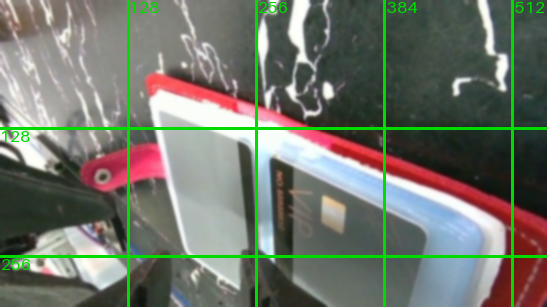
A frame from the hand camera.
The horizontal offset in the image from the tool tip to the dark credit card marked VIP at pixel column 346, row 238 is 4 cm right.
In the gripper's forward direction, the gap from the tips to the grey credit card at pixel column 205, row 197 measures 3 cm.
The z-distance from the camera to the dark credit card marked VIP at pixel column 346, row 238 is 12 cm.
